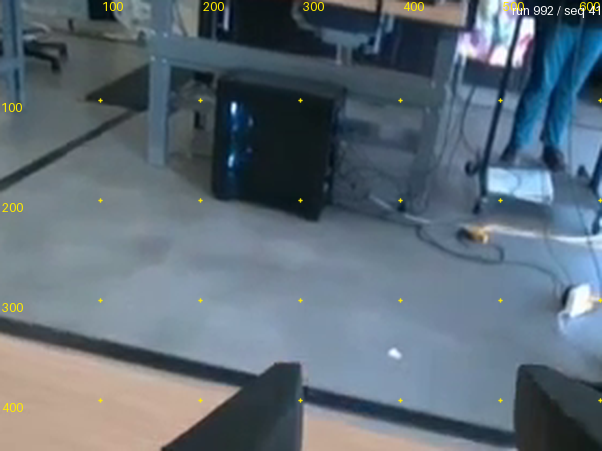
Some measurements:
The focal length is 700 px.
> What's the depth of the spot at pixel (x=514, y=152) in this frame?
3.53 m
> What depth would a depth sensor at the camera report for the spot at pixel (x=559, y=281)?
2.73 m
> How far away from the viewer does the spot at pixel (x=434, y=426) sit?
1.81 m
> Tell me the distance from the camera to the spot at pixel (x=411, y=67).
3.28 m
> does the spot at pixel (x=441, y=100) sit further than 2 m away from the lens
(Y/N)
Y
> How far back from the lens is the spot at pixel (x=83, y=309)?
2.13 m
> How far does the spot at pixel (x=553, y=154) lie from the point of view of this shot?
3.51 m
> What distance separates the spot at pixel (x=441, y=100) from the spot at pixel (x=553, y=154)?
0.78 m
